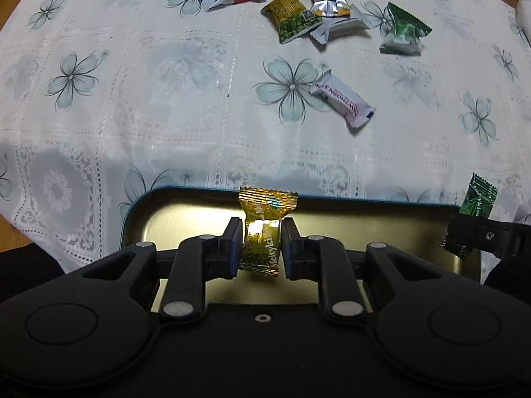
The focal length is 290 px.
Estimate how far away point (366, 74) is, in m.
0.298
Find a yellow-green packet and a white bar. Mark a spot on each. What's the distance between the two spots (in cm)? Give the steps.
Yellow-green packet: pixel (290, 14), depth: about 28.6 cm
White bar: pixel (342, 98), depth: about 26.7 cm
Gap across the image: about 11.0 cm
Depth gap = 28.6 - 26.7 = 1.9 cm
Straight-line distance = sqrt(gap across the image^2 + depth gap^2) = sqrt(11.0^2 + 1.9^2) = 11.2 cm
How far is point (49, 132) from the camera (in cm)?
24.7
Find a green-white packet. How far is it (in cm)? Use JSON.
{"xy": [404, 29], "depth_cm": 29.9}
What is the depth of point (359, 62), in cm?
30.2
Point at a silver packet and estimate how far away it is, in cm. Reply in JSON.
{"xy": [329, 2], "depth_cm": 29.7}
